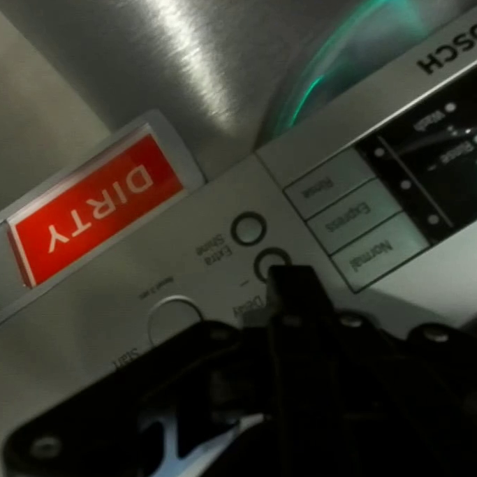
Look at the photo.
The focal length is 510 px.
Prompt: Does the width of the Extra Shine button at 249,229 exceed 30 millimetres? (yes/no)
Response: no

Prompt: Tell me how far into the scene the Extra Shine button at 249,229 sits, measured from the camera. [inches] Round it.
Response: 7 inches

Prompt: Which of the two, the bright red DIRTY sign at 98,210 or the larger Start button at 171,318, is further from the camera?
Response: the bright red DIRTY sign

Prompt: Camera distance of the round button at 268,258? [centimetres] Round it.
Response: 18 centimetres

